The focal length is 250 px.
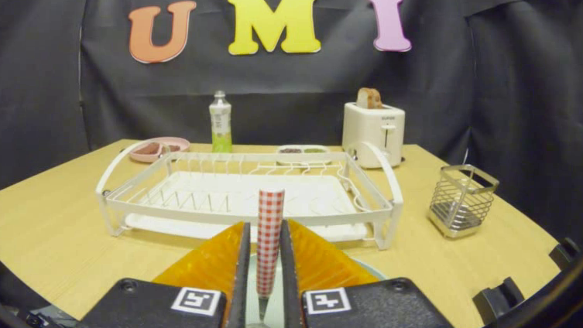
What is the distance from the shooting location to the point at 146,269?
0.234m

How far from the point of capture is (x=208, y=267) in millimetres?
97

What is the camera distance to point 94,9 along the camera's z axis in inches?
24.41

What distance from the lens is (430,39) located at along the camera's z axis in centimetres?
81.2

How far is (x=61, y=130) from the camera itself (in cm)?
66.7

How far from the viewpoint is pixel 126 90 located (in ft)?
2.613

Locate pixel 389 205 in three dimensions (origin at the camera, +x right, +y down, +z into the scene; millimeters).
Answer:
(125, 64, 299)

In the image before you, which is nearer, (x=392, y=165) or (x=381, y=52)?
(x=392, y=165)

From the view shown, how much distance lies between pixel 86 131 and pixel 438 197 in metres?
1.246

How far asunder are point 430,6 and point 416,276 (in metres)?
1.160

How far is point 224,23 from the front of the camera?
2.495ft

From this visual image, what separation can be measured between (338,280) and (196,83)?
0.916 meters

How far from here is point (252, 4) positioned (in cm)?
74.4

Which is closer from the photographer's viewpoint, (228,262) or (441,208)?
(228,262)

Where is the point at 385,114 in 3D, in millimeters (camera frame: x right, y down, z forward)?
(229, -130, 563)

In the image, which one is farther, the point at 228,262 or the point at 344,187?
the point at 344,187

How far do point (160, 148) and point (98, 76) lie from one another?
1.748ft
